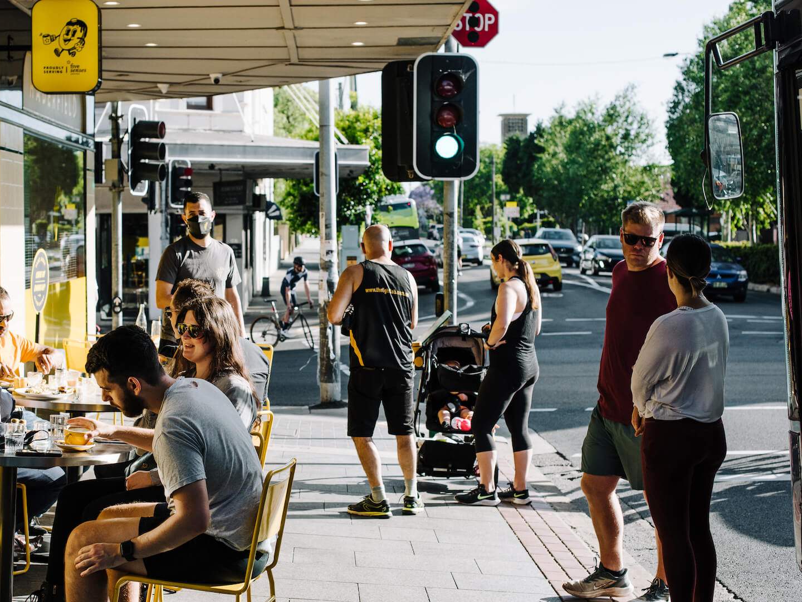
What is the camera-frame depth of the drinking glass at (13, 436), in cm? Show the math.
Edges: (14, 419), (14, 452)
Real size parallel to the image plane ≈ 14.5 cm
Size in pixels = 452 - 419 = 33 px
Focal length ≈ 1040 px
Distance from the camera = focal length · real size / size in pixels = 1040 · 14.5 / 33 = 457.0 cm
